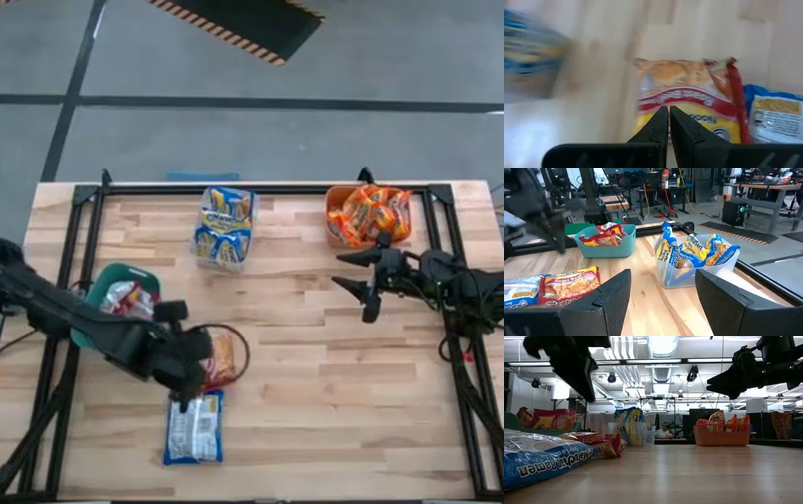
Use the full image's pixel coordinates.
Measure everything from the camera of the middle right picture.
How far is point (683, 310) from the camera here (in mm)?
306

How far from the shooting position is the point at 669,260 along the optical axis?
1.152 ft

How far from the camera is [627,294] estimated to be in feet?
0.306

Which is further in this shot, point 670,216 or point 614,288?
point 670,216

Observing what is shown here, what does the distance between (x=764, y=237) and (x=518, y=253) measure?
10.298 feet

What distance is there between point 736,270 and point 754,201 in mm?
2967

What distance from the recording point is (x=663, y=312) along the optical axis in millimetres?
303

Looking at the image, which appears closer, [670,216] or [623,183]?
[623,183]

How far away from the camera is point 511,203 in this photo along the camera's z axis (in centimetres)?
26.1

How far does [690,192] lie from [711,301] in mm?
4325

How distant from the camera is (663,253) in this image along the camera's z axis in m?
0.371

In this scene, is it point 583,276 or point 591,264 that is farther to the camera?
point 591,264

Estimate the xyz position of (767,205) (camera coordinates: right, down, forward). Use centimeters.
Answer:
(195.7, -78.5, 255.9)

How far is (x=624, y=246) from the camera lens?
49.9cm

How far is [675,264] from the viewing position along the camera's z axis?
1.135 feet

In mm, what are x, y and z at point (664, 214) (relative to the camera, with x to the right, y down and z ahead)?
(301, -921, 3759)

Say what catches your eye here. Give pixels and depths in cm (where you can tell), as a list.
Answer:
- clear bin (682, 278)
- teal bin (605, 240): 46.9 cm

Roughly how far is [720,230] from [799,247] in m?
1.192
